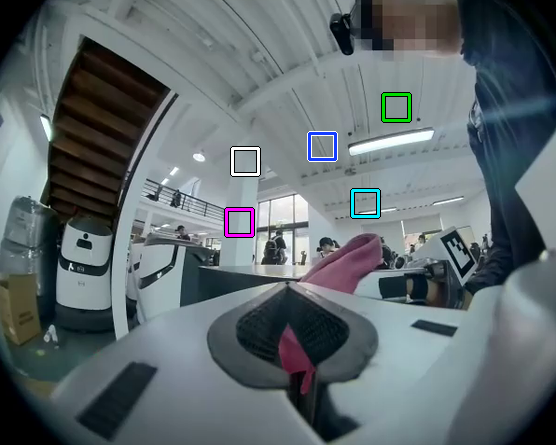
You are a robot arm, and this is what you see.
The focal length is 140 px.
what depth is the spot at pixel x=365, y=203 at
3.78 m
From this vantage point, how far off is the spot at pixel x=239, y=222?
1.25 m
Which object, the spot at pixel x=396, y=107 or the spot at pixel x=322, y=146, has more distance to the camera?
the spot at pixel x=322, y=146
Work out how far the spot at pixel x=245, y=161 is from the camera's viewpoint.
1.41 m
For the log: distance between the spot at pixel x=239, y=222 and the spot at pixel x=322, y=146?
1.73 m
